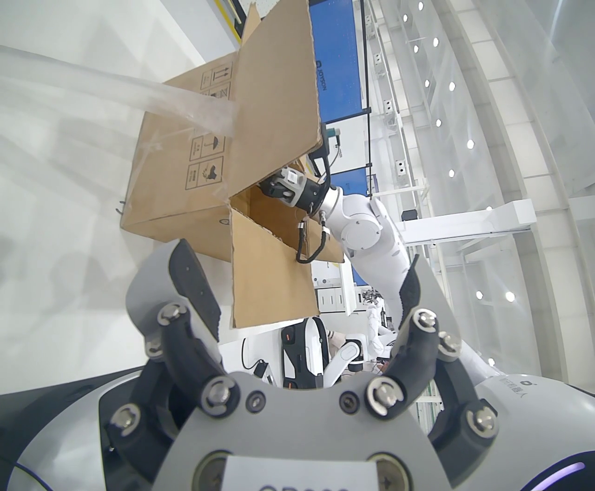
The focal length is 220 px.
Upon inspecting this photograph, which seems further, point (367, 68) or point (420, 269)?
point (367, 68)

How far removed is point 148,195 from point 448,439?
33.4cm

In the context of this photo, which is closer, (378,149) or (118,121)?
(118,121)

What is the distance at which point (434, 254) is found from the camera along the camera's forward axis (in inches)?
259.11

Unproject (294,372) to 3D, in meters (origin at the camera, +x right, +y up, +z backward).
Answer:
(-0.085, -1.137, -1.960)

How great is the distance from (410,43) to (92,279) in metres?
8.311

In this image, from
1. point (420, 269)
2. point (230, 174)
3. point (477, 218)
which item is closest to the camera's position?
point (420, 269)

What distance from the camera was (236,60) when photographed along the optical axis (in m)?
0.279

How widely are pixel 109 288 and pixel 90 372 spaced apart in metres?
0.090

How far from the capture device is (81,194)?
23.5 cm

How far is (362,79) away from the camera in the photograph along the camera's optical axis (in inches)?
100.80

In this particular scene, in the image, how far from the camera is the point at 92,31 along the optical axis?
0.247 metres

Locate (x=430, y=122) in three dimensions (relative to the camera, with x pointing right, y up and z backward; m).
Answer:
(3.451, 3.357, -5.883)

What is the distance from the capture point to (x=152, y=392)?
0.227 ft

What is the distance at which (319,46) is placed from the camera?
2174 mm

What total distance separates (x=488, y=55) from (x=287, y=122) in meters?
6.563

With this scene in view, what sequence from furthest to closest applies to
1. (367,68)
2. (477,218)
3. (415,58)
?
(415,58) → (477,218) → (367,68)

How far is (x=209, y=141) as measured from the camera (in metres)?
0.260

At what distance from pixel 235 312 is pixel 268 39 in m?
0.293

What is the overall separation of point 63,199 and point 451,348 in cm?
34.9

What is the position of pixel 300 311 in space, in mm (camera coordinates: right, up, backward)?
(-5, -109, -367)

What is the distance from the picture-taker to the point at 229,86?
269 millimetres

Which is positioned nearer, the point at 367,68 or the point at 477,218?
the point at 367,68
